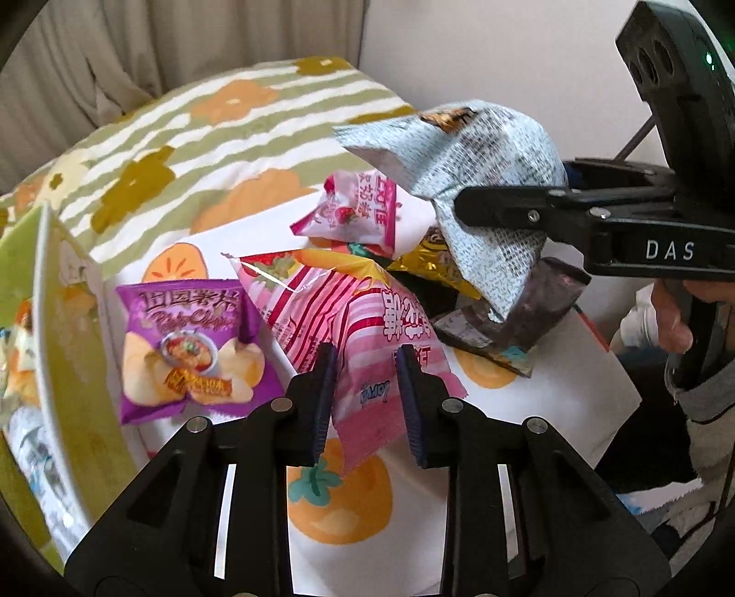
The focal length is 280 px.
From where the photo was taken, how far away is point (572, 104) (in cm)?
43.8

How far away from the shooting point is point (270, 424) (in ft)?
0.22

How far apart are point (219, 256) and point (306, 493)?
0.23m

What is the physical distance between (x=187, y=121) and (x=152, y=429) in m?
0.83

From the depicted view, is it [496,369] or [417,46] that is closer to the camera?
[496,369]

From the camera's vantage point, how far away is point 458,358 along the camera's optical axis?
9.95 inches

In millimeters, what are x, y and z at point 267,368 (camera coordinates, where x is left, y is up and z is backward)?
(64, -54, -169)

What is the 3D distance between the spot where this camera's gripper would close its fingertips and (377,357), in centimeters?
1.5

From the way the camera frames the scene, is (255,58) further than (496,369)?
Yes

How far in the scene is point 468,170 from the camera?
0.13 metres

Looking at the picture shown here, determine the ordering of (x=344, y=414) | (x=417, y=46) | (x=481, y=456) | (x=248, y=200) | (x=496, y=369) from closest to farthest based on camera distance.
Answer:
(x=481, y=456)
(x=344, y=414)
(x=496, y=369)
(x=248, y=200)
(x=417, y=46)

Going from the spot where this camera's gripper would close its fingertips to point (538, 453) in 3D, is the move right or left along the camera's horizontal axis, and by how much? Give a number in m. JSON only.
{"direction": "right", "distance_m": 0.044}

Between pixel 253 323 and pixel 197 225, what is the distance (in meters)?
0.45

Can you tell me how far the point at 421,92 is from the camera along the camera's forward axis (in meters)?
0.84

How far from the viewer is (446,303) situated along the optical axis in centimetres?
25.2

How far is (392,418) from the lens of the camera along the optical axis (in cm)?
12.3

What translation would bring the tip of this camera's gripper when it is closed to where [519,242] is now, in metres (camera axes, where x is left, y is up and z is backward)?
(-0.079, 0.056, 0.000)

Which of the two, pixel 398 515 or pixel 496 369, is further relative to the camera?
pixel 496 369

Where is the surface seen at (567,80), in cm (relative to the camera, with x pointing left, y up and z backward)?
(-47.6, 48.5, -40.9)

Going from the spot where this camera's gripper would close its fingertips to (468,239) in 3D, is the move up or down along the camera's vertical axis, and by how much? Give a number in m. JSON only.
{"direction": "up", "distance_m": 0.059}

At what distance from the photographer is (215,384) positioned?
151 millimetres

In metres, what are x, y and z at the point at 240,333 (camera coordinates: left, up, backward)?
(0.083, -0.032, -0.171)

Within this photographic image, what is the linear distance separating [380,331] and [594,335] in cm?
26.9

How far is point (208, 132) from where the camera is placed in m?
0.60

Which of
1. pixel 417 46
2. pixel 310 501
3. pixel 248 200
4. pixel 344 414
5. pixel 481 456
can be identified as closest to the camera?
pixel 481 456

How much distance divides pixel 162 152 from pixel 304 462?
0.83 m

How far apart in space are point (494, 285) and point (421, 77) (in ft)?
3.27
